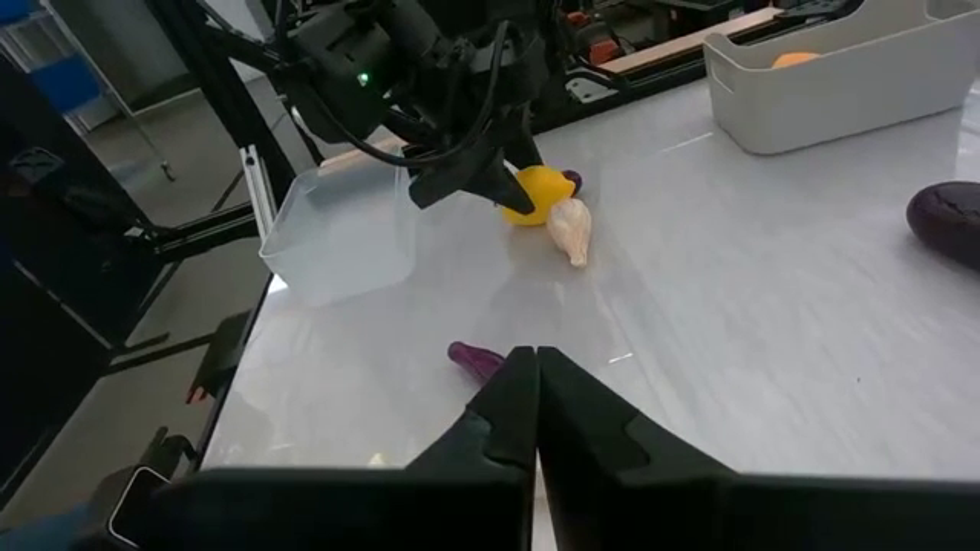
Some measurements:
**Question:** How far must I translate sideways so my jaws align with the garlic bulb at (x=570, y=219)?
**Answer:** Right 0.053 metres.

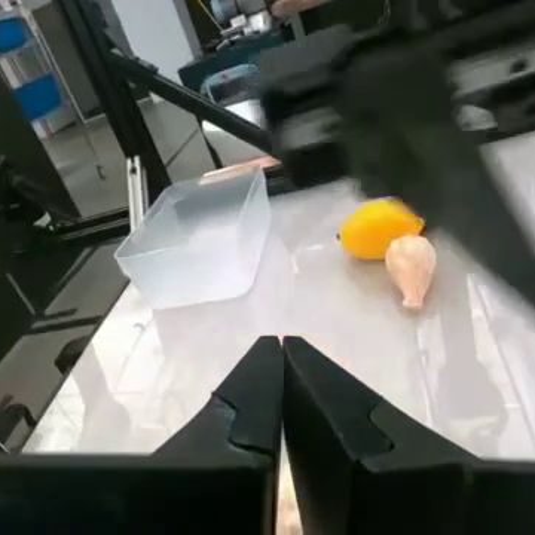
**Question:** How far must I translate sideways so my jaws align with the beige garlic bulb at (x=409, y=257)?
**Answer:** Right 0.118 metres.

